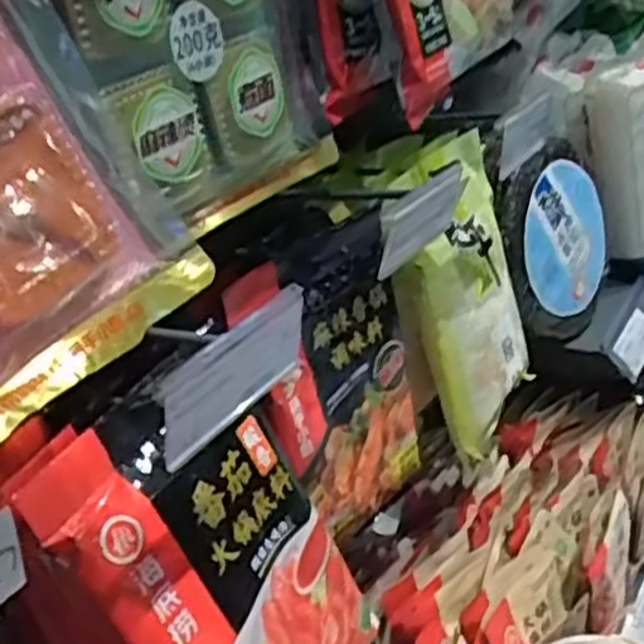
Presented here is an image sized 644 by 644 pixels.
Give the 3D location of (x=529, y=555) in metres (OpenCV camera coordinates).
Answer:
(0.184, 0.206, 0.752)

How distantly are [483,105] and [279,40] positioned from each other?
0.517m

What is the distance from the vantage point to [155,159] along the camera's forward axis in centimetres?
40.3

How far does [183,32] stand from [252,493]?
0.801ft

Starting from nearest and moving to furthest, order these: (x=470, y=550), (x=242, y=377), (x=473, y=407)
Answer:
1. (x=242, y=377)
2. (x=473, y=407)
3. (x=470, y=550)

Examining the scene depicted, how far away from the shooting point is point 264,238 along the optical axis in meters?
0.593

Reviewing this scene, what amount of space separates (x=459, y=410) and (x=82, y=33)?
0.454m

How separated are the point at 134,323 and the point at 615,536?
63.4 centimetres

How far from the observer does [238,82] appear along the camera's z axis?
17.20 inches

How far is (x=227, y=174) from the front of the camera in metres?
0.455

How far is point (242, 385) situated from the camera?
1.308ft

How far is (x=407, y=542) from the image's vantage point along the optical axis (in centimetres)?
79.4

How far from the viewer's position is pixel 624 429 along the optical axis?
91.7 cm

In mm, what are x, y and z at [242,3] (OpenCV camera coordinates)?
(-40, -160, 436)

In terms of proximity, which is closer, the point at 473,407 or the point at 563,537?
the point at 473,407

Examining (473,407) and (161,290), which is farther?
(473,407)

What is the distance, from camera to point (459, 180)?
548mm

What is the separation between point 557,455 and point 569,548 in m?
0.115

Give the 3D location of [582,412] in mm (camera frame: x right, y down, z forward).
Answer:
(284, 99, 927)

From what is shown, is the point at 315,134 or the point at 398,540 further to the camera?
the point at 398,540

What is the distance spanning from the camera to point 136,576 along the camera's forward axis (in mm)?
414

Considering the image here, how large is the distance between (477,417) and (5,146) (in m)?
0.515

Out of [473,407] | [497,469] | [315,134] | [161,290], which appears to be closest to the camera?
[161,290]
